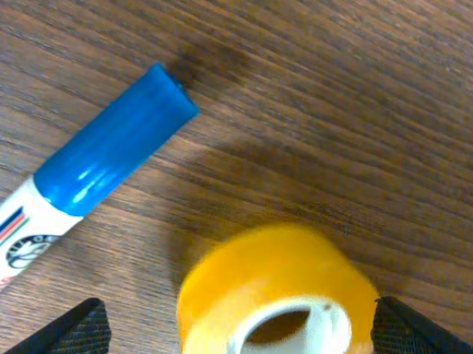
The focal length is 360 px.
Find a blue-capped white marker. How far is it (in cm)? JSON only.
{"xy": [129, 130], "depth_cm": 7.6}
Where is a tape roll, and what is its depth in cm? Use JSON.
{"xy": [278, 302], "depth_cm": 9.1}
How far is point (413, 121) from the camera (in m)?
0.098
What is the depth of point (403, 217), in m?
0.109
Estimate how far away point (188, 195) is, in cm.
9.8
